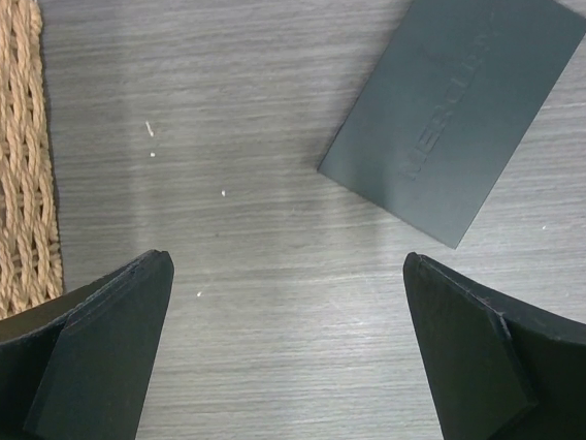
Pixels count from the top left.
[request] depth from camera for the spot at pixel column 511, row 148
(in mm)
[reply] 242 millimetres, roughly.
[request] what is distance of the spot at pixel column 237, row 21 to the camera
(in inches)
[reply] 10.5 inches from the camera.
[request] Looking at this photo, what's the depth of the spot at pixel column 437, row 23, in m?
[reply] The depth is 0.238 metres.
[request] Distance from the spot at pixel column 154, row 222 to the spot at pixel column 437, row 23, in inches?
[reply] approx 8.8 inches
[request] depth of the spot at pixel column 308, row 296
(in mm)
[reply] Somewhere near 281 millimetres.
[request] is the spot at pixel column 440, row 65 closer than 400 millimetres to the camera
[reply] yes
